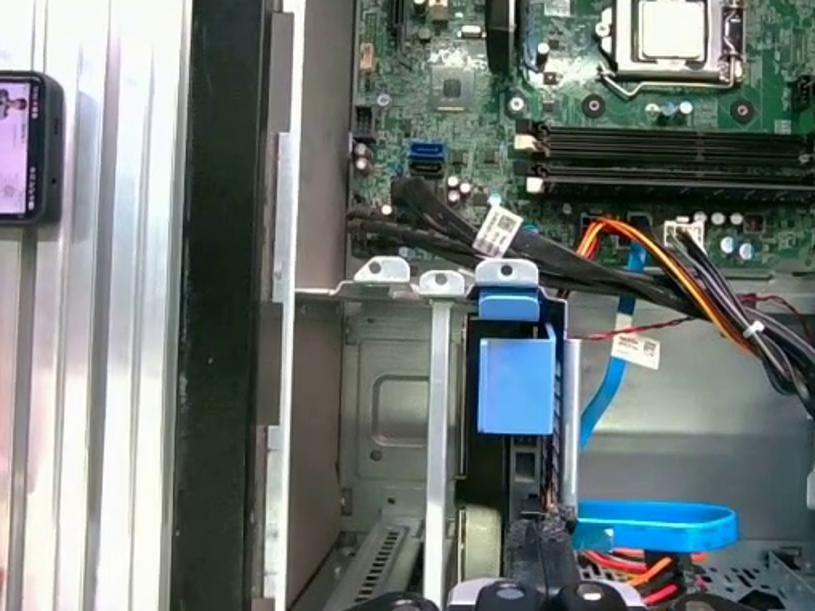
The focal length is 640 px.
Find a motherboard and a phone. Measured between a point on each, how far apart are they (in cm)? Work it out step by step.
Motherboard: pixel (569, 67), depth ≈ 31.6 cm
Phone: pixel (24, 99), depth ≈ 31.9 cm
Difference across the image ≈ 27.7 cm
Depth difference = 31.9 - 31.6 = 0.3 cm
Straight-line distance = sqrt(difference across the image^2 + depth difference^2) = sqrt(27.7^2 + 0.3^2) = 27.7 cm
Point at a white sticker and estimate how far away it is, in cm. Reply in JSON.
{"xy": [636, 349], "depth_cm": 27.3}
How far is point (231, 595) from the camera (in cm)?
15.5
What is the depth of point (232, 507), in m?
0.156
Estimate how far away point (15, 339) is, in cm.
33.1
